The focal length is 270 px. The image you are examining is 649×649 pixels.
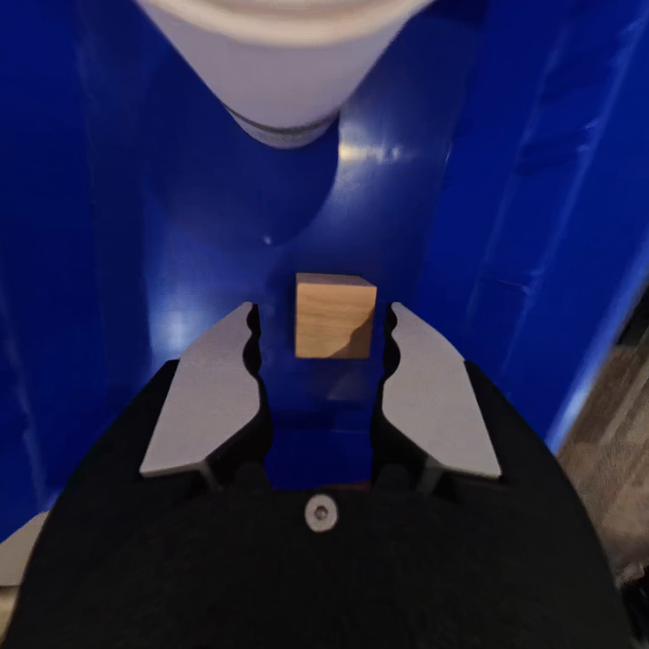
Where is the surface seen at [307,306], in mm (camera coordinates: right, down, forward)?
(-8, -9, 131)

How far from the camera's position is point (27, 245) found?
0.363 ft

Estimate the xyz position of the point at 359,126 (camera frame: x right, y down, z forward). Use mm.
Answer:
(18, -104, 143)

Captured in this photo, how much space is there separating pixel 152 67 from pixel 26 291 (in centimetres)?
11.5

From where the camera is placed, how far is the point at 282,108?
0.081 m

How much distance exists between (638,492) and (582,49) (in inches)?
90.68

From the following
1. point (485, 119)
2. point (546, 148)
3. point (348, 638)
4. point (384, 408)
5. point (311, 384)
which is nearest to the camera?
point (348, 638)

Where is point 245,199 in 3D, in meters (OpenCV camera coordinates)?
(-0.043, -0.068, 0.149)

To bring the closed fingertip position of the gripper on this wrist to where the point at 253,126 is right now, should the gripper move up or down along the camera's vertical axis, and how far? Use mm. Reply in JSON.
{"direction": "up", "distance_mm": 72}

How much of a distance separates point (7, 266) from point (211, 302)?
3.18 inches

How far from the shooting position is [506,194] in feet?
0.379

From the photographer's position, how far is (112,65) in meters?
0.124

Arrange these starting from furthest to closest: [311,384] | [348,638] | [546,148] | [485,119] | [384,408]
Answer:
[311,384]
[485,119]
[546,148]
[384,408]
[348,638]

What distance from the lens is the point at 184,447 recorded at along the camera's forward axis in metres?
0.064

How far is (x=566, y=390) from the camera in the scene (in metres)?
0.090

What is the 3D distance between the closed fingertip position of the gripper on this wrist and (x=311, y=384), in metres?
0.071

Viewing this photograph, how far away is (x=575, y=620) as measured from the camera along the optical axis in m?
0.040

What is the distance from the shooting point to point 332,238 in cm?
16.1

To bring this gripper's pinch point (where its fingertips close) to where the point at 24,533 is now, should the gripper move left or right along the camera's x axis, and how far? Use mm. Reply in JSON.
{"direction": "left", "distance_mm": 221}

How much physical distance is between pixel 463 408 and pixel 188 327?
0.154 meters

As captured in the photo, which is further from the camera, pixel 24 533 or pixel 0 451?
pixel 24 533

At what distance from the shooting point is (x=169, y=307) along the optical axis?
0.532 feet

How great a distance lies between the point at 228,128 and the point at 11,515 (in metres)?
0.205

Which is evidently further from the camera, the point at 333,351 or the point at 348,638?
the point at 333,351

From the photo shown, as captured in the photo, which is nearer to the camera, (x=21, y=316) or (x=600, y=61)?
(x=600, y=61)

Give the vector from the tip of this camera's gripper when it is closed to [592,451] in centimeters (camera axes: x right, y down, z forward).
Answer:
(128.8, 62.0, 116.3)

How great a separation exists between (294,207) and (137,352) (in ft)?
0.428
